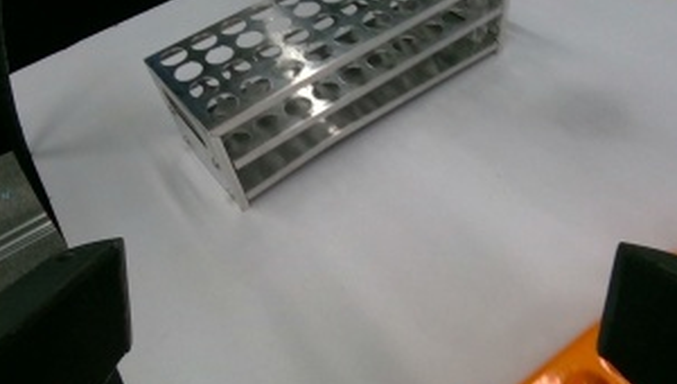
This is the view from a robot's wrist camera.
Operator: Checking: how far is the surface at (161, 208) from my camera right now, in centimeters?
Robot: 34.1 cm.
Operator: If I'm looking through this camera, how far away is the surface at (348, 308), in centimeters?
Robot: 27.4 cm.
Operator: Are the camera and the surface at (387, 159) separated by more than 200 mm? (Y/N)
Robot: Y.
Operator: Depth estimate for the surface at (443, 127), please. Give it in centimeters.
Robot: 35.7 cm.
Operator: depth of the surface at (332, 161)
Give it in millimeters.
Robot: 350 mm.
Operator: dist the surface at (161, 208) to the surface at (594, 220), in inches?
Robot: 11.0 in.
